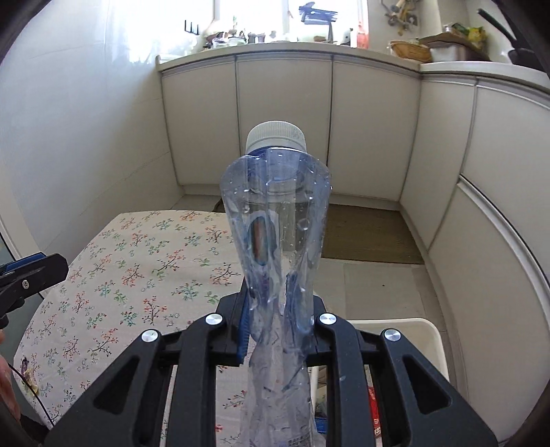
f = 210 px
From the camera, how far is the white bin at (422,330)? Measure in m. Number only.

0.258

From the camera, how far is the brown mat at (371,233)? Measure in m. Number only.

0.855

From the camera, how far is point (215,206)? Measure in m. Number only.

1.060

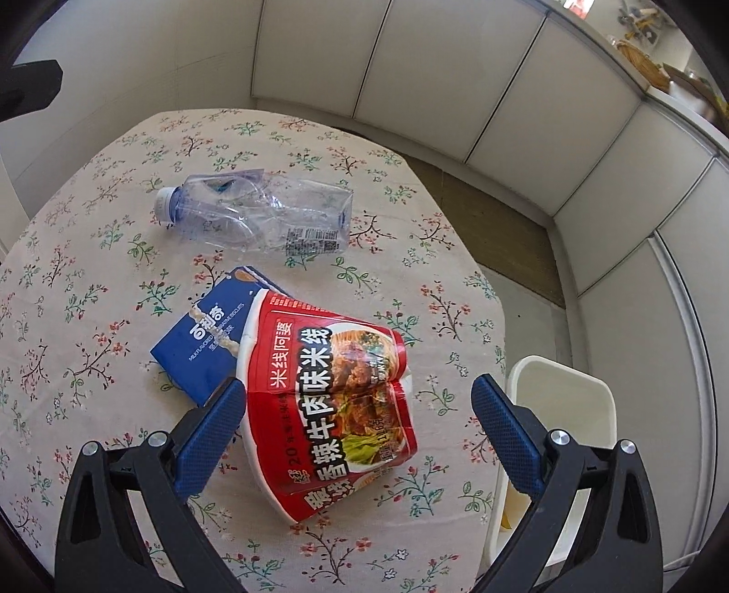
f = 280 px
From the camera, how far is the white bin at (571,399)? Measure in m. Number only.

0.283

From the camera, how far is the flattened red noodle cup at (333,406)? Measure in m. Number only.

0.126

From the camera, how far is point (592,270)? Measure in m. Number only.

0.581

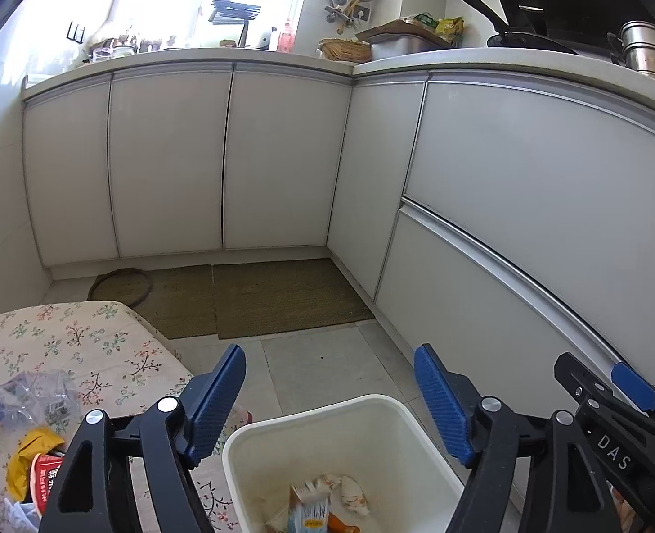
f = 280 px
From the camera, how far is the floral-cloth table at (107,345)? Measure in m. Number only.

0.294

From the camera, how far is point (325,380)? Measure in m. Number only.

0.632

From the camera, how far is the brown-and-blue milk carton at (309,512)? Measure in m. Number only.

0.309

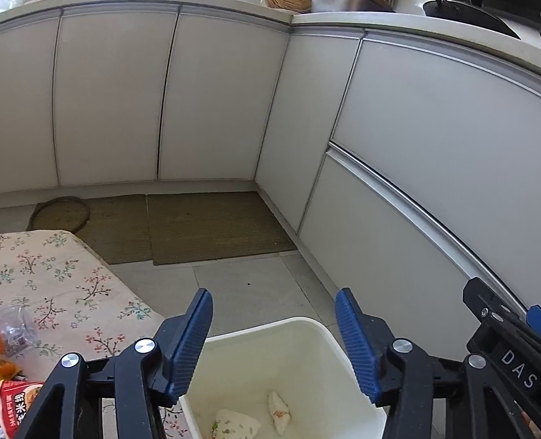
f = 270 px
From the camera, how far is the white square bin at (319,327)? Measure in m. Number only.

0.356

From the camera, how far is the crumpled tissue at (279,411)? Measure in m. Number only.

0.426

From the camera, how far is the paper cup at (236,427)? Measure in m. Number only.

0.370

